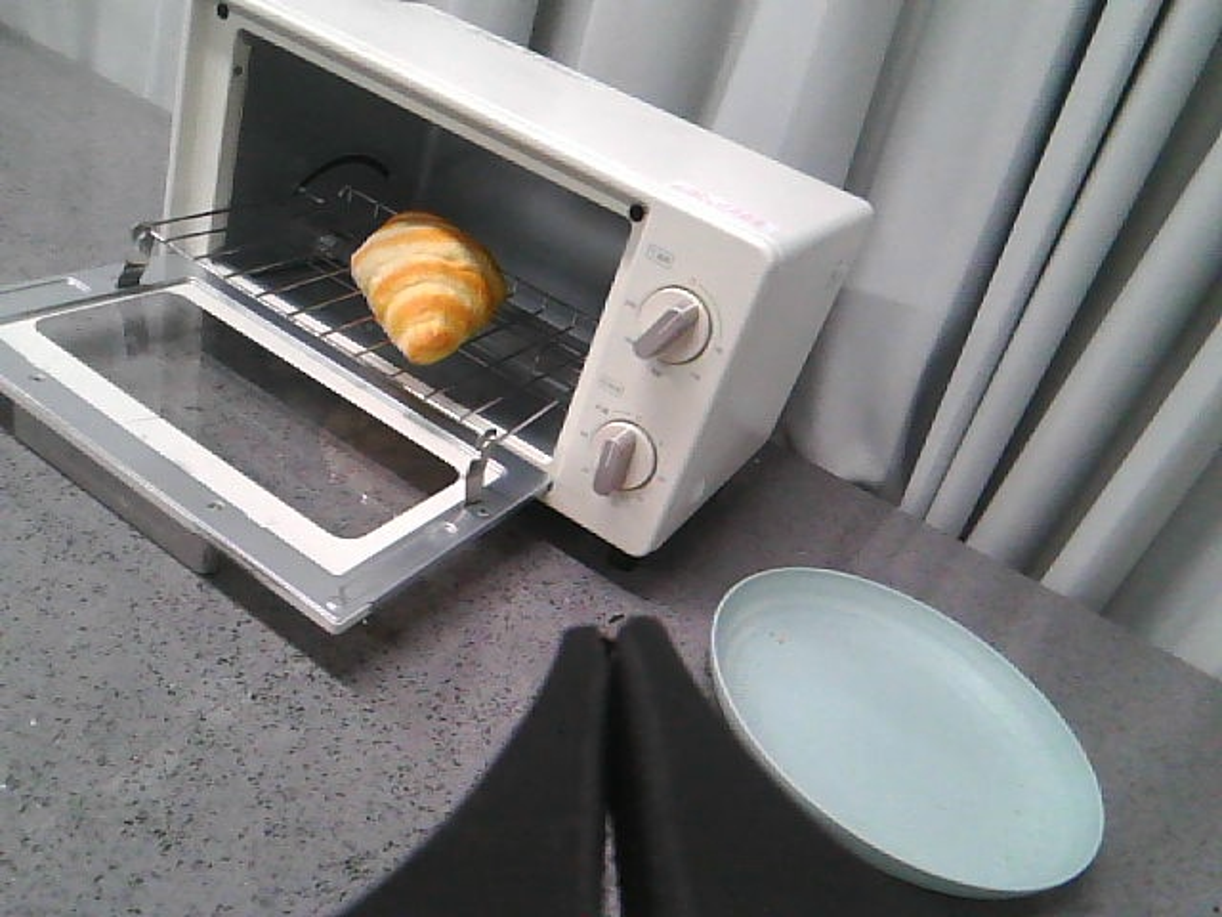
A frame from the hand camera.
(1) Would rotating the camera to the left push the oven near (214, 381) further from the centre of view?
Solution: no
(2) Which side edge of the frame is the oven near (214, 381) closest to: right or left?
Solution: left
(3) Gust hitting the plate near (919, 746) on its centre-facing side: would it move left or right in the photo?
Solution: right
